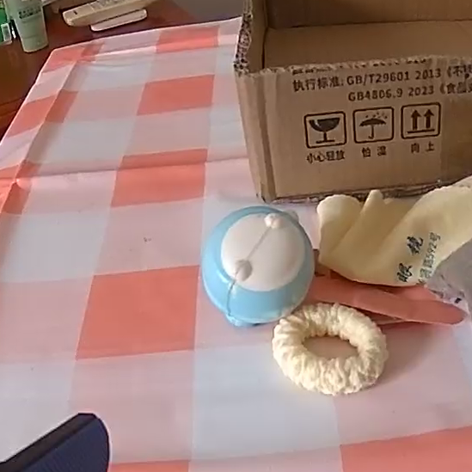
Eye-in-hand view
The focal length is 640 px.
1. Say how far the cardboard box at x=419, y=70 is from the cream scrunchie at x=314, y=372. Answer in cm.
Roughly 15.4 cm in a straight line.
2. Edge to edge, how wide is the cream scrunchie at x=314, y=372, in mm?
45 mm
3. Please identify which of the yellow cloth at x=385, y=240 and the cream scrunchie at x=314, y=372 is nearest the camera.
It's the cream scrunchie.
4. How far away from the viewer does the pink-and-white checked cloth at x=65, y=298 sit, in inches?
Somewhere near 11.8 in.
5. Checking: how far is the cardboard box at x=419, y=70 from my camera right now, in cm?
29.8 cm or so.
